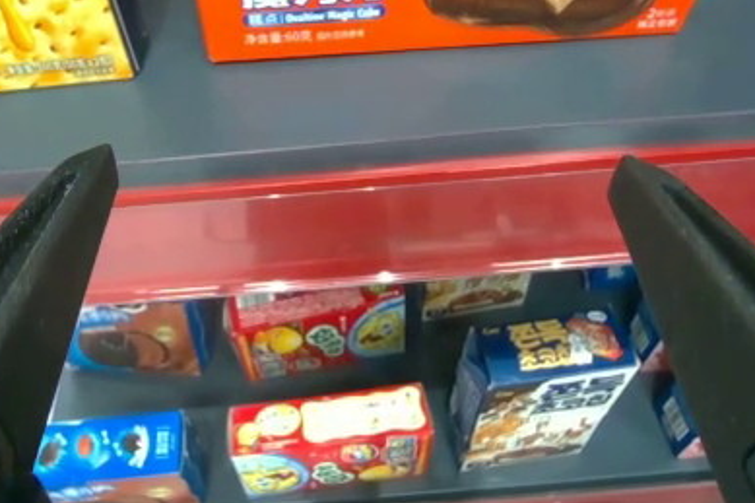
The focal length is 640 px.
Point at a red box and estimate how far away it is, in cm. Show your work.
Location: (315, 443)
Edges: (232, 453), (432, 427)
Span in the image = √((432 − 232)² + (453 − 427)²) = 202 px
Actual span ≈ 13.9 cm
Depth = focal length × actual span ÷ span in the image = 640 × 13.9 ÷ 202 = 44.0 cm
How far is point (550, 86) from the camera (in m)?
0.215
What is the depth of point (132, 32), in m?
0.219
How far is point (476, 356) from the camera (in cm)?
41.4
